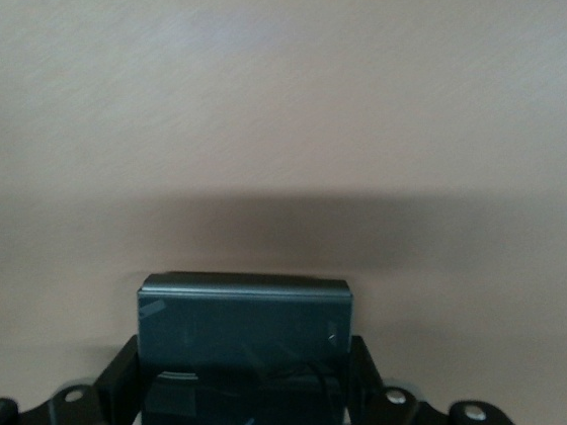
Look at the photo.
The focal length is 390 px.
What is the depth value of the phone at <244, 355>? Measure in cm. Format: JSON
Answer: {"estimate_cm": 13.4}
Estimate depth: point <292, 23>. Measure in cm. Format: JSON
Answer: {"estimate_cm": 13.9}
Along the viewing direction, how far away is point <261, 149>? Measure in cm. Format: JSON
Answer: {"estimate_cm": 14.5}
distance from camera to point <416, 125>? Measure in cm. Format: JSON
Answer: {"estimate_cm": 14.8}
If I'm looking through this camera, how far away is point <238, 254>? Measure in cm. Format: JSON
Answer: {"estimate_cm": 15.1}
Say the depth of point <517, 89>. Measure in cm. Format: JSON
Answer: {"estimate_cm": 14.9}
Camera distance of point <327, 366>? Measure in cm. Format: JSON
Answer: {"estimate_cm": 13.5}
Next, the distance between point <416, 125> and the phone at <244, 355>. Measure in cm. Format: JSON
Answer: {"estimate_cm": 10.4}
